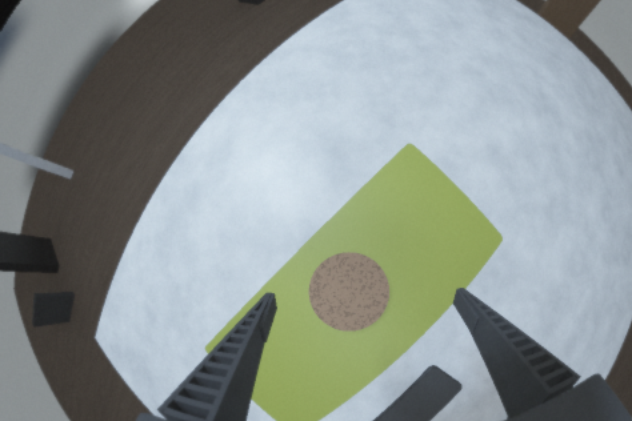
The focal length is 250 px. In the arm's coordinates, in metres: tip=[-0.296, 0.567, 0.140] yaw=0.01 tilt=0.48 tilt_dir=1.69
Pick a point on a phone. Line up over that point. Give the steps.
Phone: at (414, 408)
Spot straight below the gripper: (359, 276)
Offset right in the image: about 0.080 m
Offset up in the image: about -0.202 m
Image right, in the arm's axes = (cos(yaw), sin(yaw)) = (cos(0.01), sin(0.01)) = (1.000, 0.010)
Image up, in the arm's axes = (-sin(yaw), cos(yaw)) = (-0.010, 1.000)
Move = offset right * image right + offset up * image up = 0.080 * (1.000, 0.010) + (-0.202) * (-0.010, 1.000) = (0.082, -0.201) m
Goal = tip + move = (-0.296, 0.567) + (0.082, -0.201) = (-0.214, 0.366) m
Distance to move = sqrt(0.082^2 + (-0.201)^2) = 0.217 m
Lined up before the move (within 0.02 m)? 0.217 >= 0.02, so no
